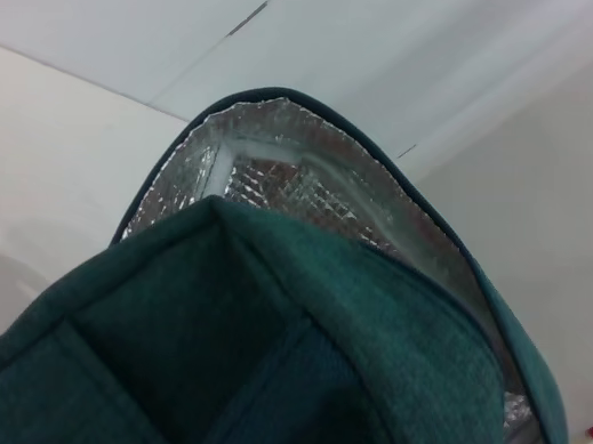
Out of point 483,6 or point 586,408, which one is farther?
point 586,408

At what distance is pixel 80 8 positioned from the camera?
480 millimetres

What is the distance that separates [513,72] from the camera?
4.015ft

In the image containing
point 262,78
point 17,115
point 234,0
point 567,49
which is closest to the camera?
point 17,115

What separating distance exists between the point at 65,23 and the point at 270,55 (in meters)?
0.241

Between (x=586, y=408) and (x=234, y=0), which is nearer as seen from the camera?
(x=234, y=0)

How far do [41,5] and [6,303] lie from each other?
228 millimetres

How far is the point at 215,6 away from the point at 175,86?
0.101m

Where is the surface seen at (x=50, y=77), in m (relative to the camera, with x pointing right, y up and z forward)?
(-0.183, 0.108, 0.518)

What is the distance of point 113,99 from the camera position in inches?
23.68

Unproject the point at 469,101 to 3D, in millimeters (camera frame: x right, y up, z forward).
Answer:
(299, 211, 1225)

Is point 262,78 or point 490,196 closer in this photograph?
point 262,78

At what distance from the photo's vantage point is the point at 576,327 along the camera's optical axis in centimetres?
152.4

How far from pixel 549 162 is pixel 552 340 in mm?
386

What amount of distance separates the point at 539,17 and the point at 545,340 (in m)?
0.770

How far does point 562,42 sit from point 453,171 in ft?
1.328

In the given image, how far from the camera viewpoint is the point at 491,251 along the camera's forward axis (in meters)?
1.552

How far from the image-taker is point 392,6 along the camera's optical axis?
2.429 ft

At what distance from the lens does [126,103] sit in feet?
2.036

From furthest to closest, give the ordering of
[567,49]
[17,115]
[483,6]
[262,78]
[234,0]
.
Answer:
[567,49] → [483,6] → [262,78] → [234,0] → [17,115]

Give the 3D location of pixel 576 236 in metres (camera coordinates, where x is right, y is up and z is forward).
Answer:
(0.595, -0.032, 1.514)

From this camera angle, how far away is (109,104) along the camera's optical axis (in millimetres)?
587

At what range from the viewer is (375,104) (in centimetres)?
97.7
